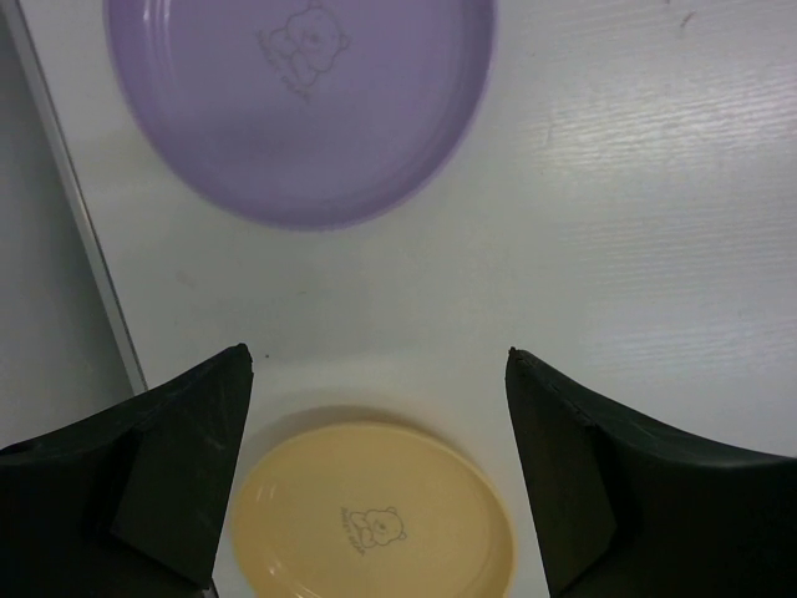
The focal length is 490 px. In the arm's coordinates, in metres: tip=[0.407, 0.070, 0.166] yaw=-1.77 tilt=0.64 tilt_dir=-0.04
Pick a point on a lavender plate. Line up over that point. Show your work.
Lavender plate: pixel (305, 112)
Where the gripper would land: (419, 271)
Gap right in the image ≈ -0.063 m
Gap up in the image ≈ 0.091 m
Image right, in the arm's axes = (cos(yaw), sin(yaw)) = (cos(-1.77), sin(-1.77)) = (-0.198, -0.980)
Image up, in the arm's axes = (-sin(yaw), cos(yaw)) = (0.980, -0.198)
Move = gap right · image right + gap up · image up = -0.063 · (-0.198, -0.980) + 0.091 · (0.980, -0.198) = (0.102, 0.044) m
Goal = tip + move = (0.407, 0.070) + (0.102, 0.044) = (0.509, 0.114) m
Length of the move = √(0.102² + 0.044²) = 0.111 m
Already lined up (within 0.02 m)? 0.111 ≥ 0.02, so no
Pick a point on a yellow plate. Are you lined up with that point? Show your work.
Yellow plate: pixel (355, 510)
Where the gripper would land: (419, 271)
Gap right in the image ≈ -0.047 m
Gap up in the image ≈ -0.177 m
Image right, in the arm's axes = (cos(yaw), sin(yaw)) = (cos(-1.77), sin(-1.77)) = (-0.198, -0.980)
Image up, in the arm's axes = (-sin(yaw), cos(yaw)) = (0.980, -0.198)
Move = gap right · image right + gap up · image up = -0.047 · (-0.198, -0.980) + (-0.177) · (0.980, -0.198) = (-0.164, 0.081) m
Goal = tip + move = (0.407, 0.070) + (-0.164, 0.081) = (0.243, 0.151) m
Length of the move = √((-0.164)² + 0.081²) = 0.183 m
Lined up (within 0.02 m)? 0.183 ≥ 0.02, so no
